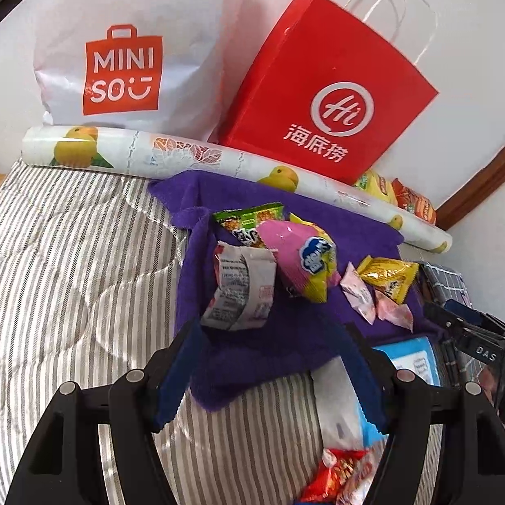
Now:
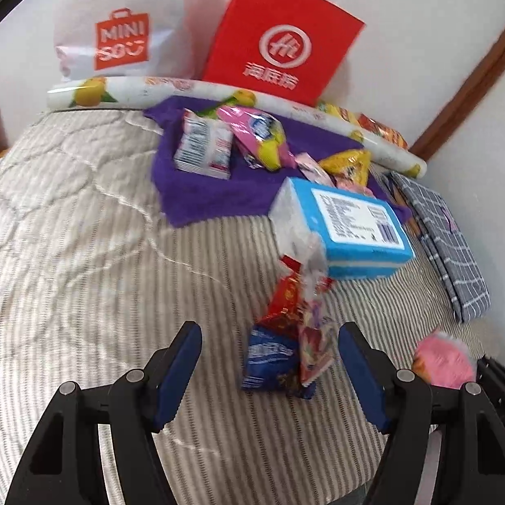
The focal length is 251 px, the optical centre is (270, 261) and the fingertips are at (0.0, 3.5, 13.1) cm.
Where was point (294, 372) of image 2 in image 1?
out of view
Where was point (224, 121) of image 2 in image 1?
[267, 246]
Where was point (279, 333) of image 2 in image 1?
[316, 502]
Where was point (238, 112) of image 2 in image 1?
[285, 233]
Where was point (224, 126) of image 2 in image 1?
[267, 257]
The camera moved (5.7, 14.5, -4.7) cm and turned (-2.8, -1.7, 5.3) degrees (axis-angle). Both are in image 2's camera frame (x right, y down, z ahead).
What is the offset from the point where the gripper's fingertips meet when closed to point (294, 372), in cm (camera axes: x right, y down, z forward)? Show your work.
In image 1: out of view, so can't triangulate
Depth ≈ 17.8 cm
Right of the camera ≈ 1.8 cm
Down from the camera ≈ 8.5 cm
From the fingertips = (right, down, depth) − fingertips = (1.8, 8.5, 17.8) − (0.0, 3.5, 13.1) = (1.8, 5.0, 4.7) cm
Between the fingers? no
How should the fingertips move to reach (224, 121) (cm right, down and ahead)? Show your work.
In image 1: (267, 246)
Lens distortion: too large to triangulate
Depth ≈ 26.9 cm
Right of the camera ≈ -5.6 cm
Down from the camera ≈ -17.1 cm
From the fingertips = (right, down, depth) − fingertips = (-5.6, -17.1, 26.9) − (0.0, 3.5, 13.1) = (-5.6, -20.6, 13.8) cm
Between the fingers? no
